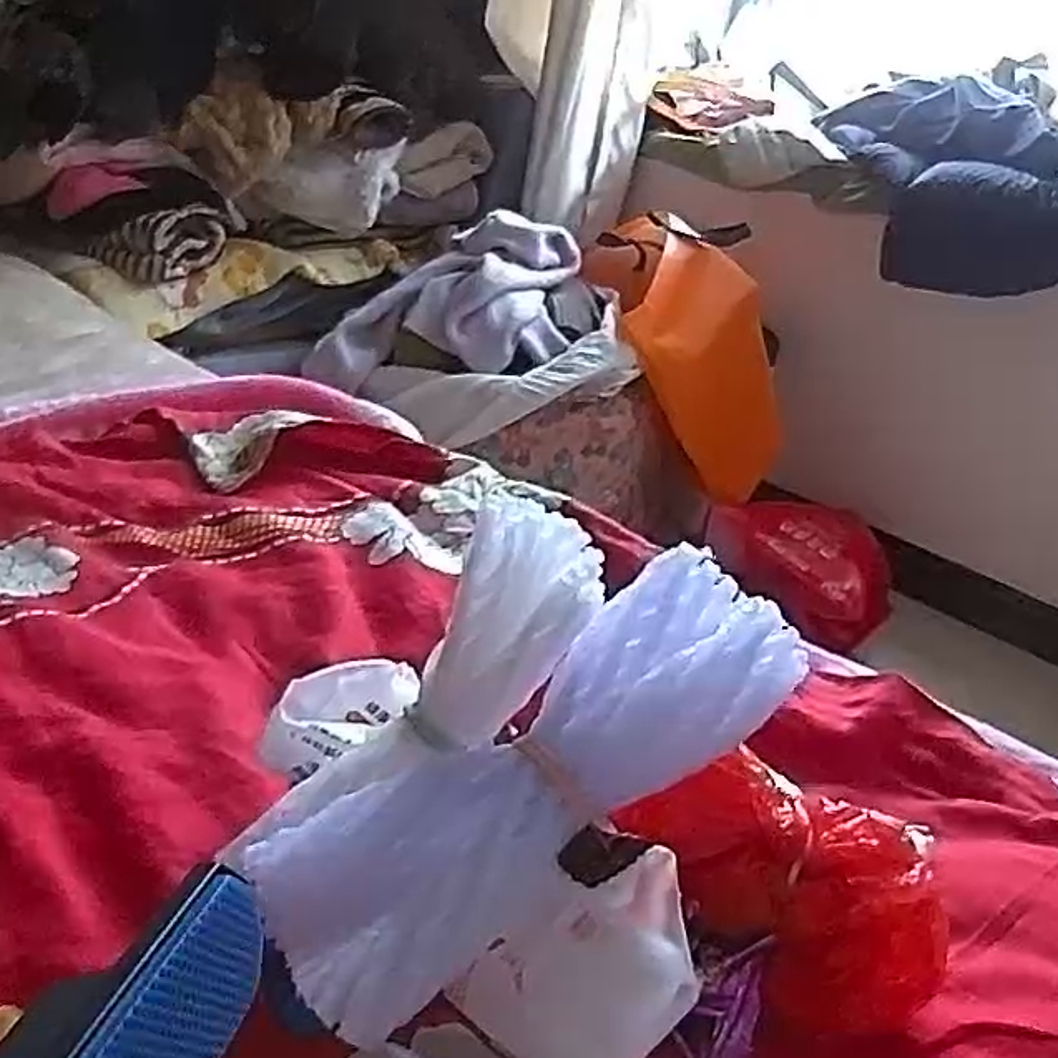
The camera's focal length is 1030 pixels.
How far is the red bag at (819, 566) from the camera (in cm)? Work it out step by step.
True size: about 29.9 cm
Edge pixels: (742, 505), (885, 619)
Size in pixels = sqrt((885 - 742)^2 + (619 - 505)^2) = 183 px
Distance from the camera = focal length * true size / size in pixels = 1030 * 29.9 / 183 = 168.3 cm
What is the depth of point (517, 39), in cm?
172.0
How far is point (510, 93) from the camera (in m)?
1.763
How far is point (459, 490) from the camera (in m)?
0.644
